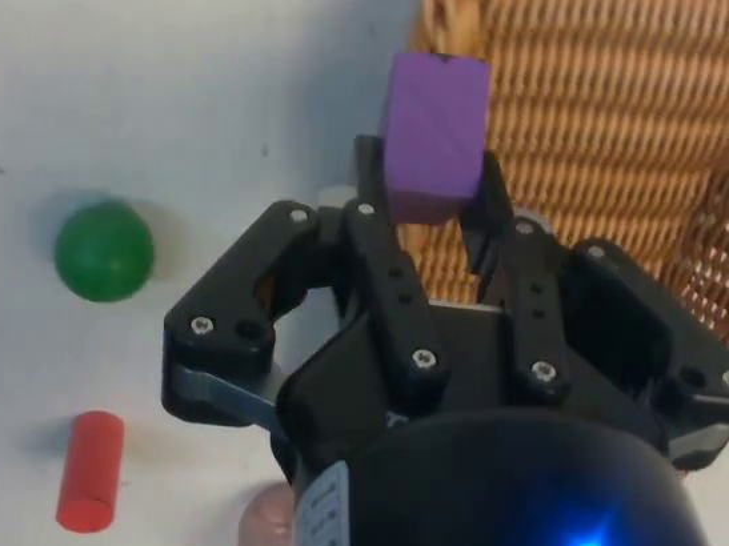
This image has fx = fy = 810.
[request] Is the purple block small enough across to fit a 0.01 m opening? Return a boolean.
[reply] false
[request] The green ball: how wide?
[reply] 0.042 m
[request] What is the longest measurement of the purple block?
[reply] 0.046 m
